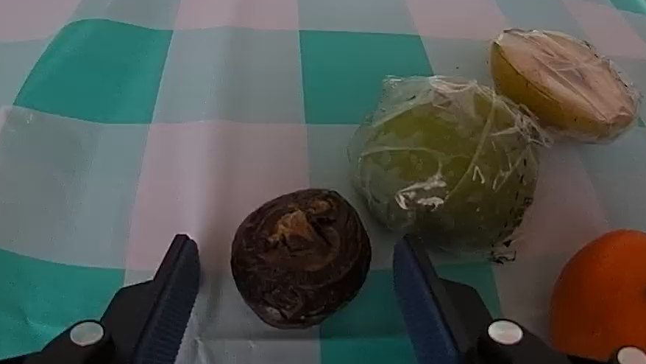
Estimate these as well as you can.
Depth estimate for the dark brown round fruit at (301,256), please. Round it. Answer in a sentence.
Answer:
Its depth is about 11 cm.
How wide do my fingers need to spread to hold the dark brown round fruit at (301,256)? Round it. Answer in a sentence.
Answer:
It's about 4 cm across.
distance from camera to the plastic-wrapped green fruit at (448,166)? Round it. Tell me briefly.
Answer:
Looks like 12 cm.
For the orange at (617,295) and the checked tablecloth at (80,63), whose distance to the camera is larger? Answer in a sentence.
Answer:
It's the checked tablecloth.
